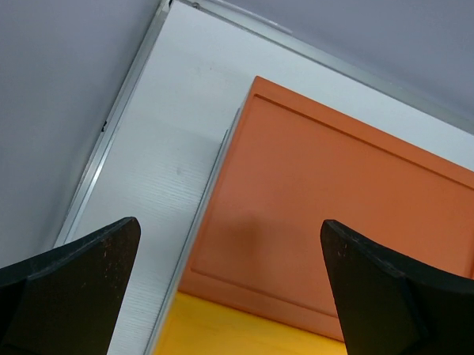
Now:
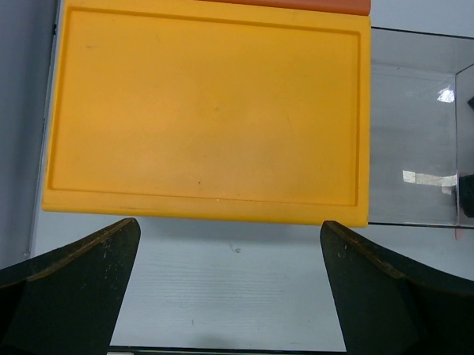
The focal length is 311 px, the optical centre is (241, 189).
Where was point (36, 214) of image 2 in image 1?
hidden
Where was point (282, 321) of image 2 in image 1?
out of view
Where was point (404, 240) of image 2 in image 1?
out of view
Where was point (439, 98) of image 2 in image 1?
hidden
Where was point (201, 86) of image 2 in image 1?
out of view
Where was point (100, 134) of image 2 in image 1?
out of view
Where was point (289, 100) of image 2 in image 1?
out of view
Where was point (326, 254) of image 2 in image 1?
on the gripper
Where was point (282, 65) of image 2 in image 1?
out of view
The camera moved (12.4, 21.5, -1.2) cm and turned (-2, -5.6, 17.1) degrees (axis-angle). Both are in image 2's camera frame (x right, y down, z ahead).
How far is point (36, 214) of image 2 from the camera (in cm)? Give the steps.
In image 1: hidden, so can't triangulate
Depth by eye ≈ 44.6 cm
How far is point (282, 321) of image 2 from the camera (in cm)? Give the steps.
In image 1: out of view, so can't triangulate
Depth by eye ≈ 43.9 cm
